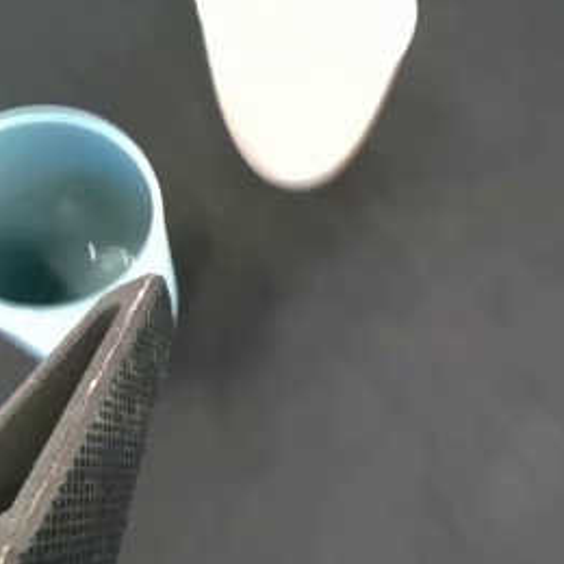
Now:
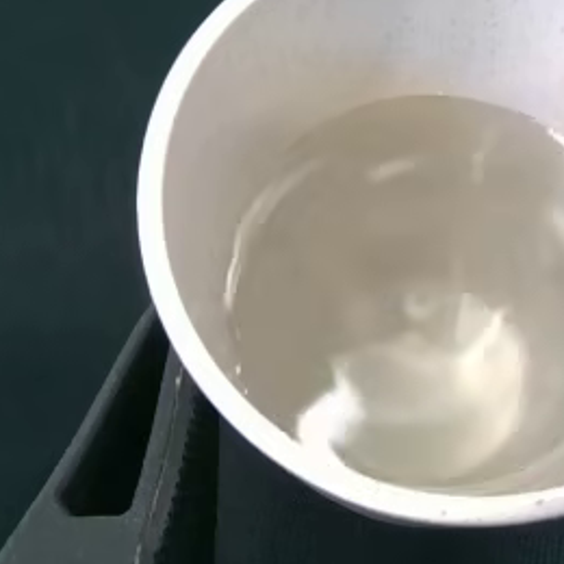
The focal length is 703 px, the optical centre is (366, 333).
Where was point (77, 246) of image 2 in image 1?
[85, 43]
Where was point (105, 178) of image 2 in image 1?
[95, 3]
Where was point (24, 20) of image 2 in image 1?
out of view
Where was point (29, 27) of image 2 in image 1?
out of view
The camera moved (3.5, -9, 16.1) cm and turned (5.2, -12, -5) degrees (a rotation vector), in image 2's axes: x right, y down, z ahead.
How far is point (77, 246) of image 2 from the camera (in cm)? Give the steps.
In image 1: (85, 43)
Lens distortion: small
Corrected for the turn = (85, 43) rotated by (-5.2, 12, 5) degrees = (272, 113)
Shift in x = 272 - 77 = 195 px
Pixels from centre = 272 - 366 = -94 px
Depth = (focal length × move right - pixels from centre × move ahead) / shift = (703 × 3.5 - (-94) × 16.1) / 195 = (2460.5 - (-1513.4)) / 195 = 3973.9 / 195 = 20.4 cm
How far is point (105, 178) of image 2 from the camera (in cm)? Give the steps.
In image 1: (95, 3)
Lens distortion: small
Corrected for the turn = (95, 3) rotated by (-5.2, 12, 5) degrees = (284, 78)
Shift in x = 284 - 105 = 179 px
Pixels from centre = 284 - 366 = -82 px
Depth = (focal length × move right - pixels from centre × move ahead) / shift = (703 × 3.5 - (-82) × 16.1) / 179 = (2460.5 - (-1320.2)) / 179 = 3780.7 / 179 = 21.1 cm
